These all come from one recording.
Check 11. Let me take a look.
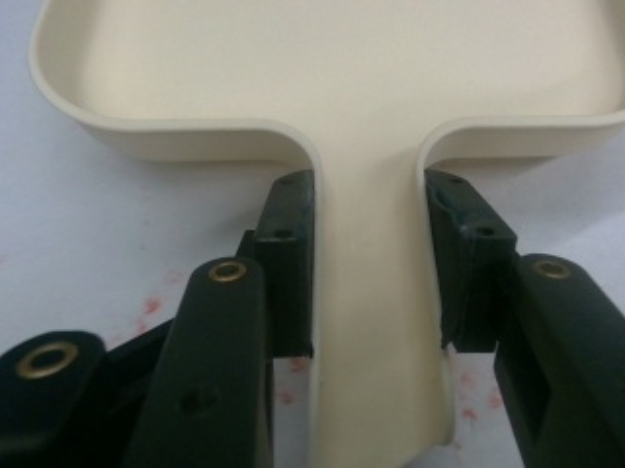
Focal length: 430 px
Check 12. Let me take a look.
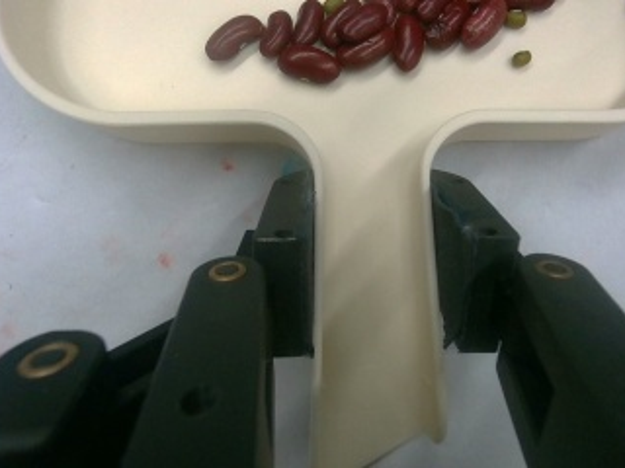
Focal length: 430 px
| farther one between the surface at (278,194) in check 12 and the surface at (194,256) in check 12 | The surface at (194,256) in check 12. |
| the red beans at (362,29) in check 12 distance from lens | 10.3 centimetres. |
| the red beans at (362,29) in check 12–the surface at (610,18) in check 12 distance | 6.8 centimetres. |
